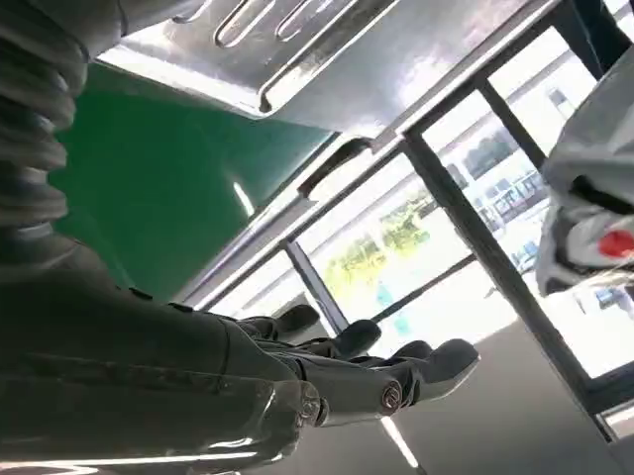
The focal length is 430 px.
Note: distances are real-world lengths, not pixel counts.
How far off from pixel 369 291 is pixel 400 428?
130.2cm

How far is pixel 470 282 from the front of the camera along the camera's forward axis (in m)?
3.542

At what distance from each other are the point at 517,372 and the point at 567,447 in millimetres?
639

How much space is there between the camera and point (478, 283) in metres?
3.497

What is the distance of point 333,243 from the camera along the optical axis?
4.295 m

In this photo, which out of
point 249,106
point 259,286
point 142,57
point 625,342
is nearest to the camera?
point 142,57

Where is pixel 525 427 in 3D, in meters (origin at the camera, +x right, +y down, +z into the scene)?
(1.662, 1.515, 3.238)

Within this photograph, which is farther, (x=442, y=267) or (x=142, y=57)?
(x=442, y=267)

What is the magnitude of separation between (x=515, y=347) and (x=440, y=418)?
95.0 centimetres

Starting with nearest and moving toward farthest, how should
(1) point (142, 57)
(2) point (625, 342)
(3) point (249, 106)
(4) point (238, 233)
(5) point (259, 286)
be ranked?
1. (1) point (142, 57)
2. (3) point (249, 106)
3. (4) point (238, 233)
4. (2) point (625, 342)
5. (5) point (259, 286)

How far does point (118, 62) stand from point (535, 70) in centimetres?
359.3

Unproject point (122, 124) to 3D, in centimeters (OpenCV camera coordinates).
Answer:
(-21.5, -12.6, 49.9)

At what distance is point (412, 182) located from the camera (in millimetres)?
3788

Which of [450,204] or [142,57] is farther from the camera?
[450,204]

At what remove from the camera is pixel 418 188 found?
3.760 meters

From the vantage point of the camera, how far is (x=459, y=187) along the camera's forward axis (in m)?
3.522

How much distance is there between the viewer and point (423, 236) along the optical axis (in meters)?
3.762

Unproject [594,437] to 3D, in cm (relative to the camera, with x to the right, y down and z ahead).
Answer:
(205.8, 149.1, 295.1)

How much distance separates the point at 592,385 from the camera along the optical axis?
9.746 ft

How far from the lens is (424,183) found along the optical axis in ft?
12.112

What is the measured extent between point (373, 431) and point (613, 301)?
241.6cm

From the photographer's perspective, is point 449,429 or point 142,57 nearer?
point 142,57

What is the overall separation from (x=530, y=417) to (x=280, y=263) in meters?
2.771
